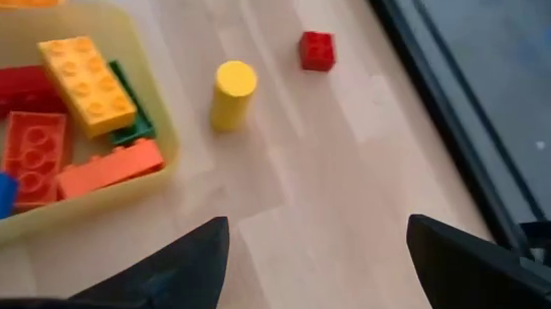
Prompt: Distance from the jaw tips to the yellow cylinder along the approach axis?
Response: 14.0 cm

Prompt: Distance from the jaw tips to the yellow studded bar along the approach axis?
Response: 12.3 cm

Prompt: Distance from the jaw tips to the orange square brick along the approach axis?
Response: 11.0 cm

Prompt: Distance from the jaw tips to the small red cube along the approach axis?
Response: 24.4 cm

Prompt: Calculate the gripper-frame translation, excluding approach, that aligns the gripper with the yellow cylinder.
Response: 4.7 cm left / 3.2 cm up

